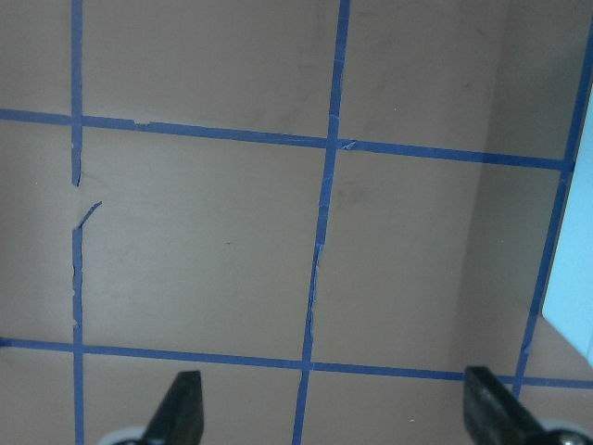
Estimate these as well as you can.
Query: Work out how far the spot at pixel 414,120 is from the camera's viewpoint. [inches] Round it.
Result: Looking through the camera, the spot at pixel 414,120 is about 17 in away.
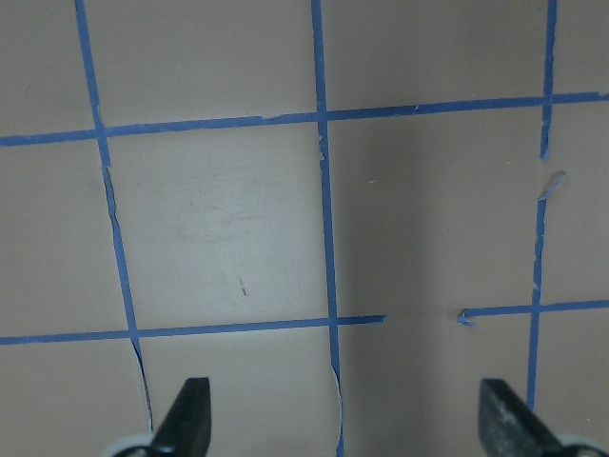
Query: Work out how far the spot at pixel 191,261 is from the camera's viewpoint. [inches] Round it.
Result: Looking through the camera, the spot at pixel 191,261 is about 20 in away.
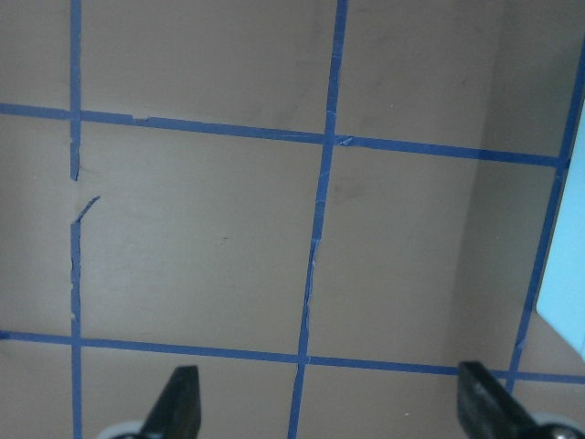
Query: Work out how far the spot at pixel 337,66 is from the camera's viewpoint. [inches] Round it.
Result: Looking through the camera, the spot at pixel 337,66 is about 16 in away.
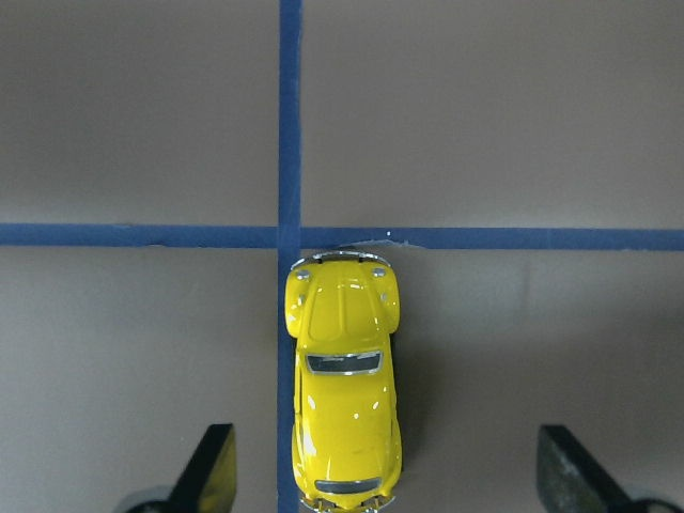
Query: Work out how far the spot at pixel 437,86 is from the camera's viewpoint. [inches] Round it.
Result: Looking through the camera, the spot at pixel 437,86 is about 9 in away.
